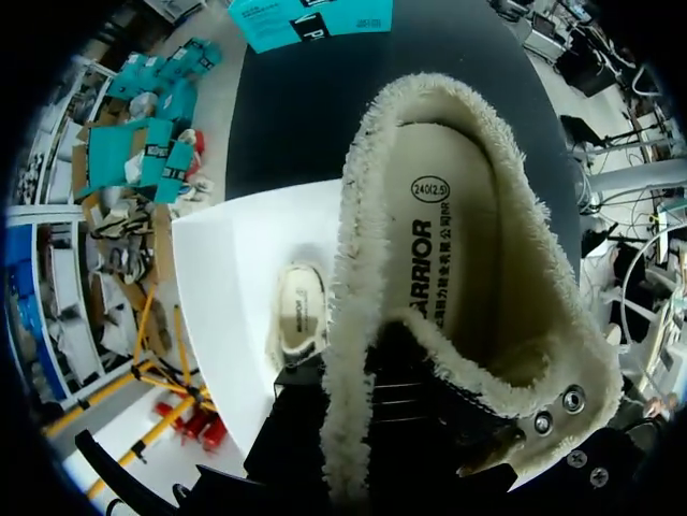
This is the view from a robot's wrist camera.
How far is the spot at (x=215, y=174) away from the spot at (x=240, y=269) (mm)?
=> About 1108 millimetres apart.
How far is the spot at (x=306, y=231) away from the spot at (x=183, y=392) (mm)?
=> About 1817 millimetres apart.
How far is the spot at (x=199, y=315) away from the spot at (x=249, y=339) (mm)?
=> About 121 millimetres apart.
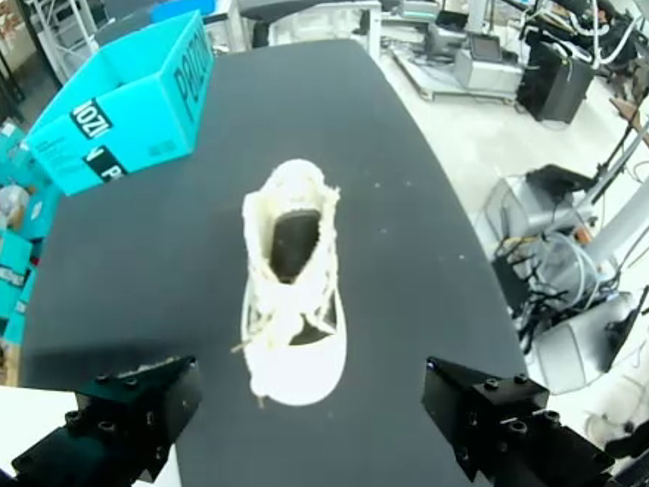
How far is the spot at (x=453, y=173) away from the spot at (x=157, y=174) (mm)?
=> About 1336 millimetres apart.
How far is the spot at (x=385, y=148) away from the spot at (x=254, y=157) (mm)?
=> About 197 millimetres apart.
How far is the spot at (x=490, y=102) away from the spot at (x=345, y=459) (mm)?
=> About 2270 millimetres apart.
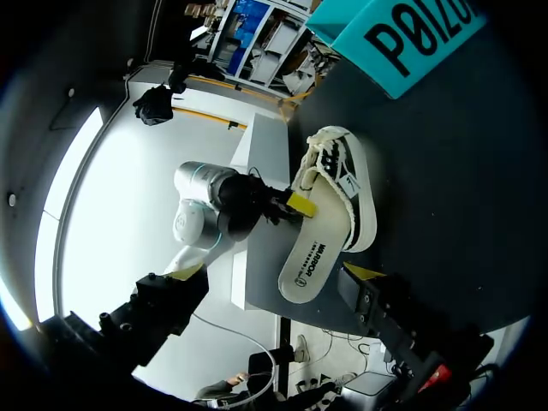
How far is the spot at (x=243, y=97) away from the spot at (x=241, y=300) (mm)?
=> About 2295 millimetres apart.
How far is the spot at (x=366, y=237) away from the spot at (x=294, y=313) (mm)?
=> About 283 millimetres apart.
How far is the spot at (x=298, y=82) away from the spot at (x=360, y=278) (mm)?
=> About 2624 millimetres apart.
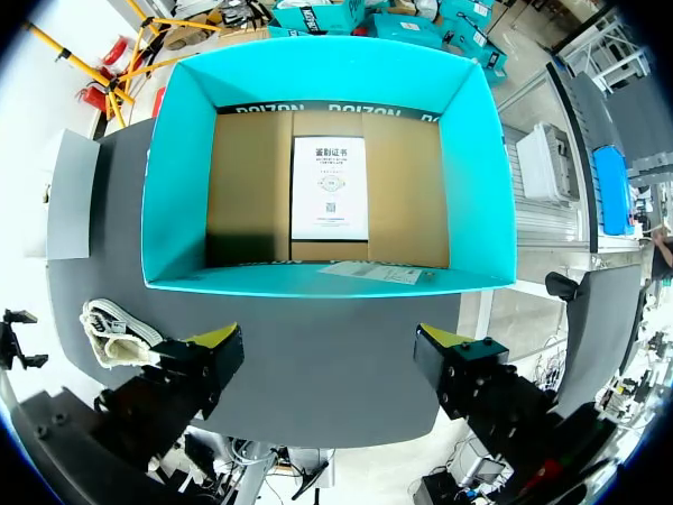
How far is the spot at (x=277, y=419) away from the spot at (x=468, y=209) (mm)?
=> About 485 millimetres apart.
How far is the spot at (x=140, y=288) away from the spot at (x=313, y=250) (mm)?
=> About 355 millimetres apart.
How far is the spot at (x=144, y=132) away from the spot at (x=167, y=271) (mm)?
=> About 357 millimetres apart.
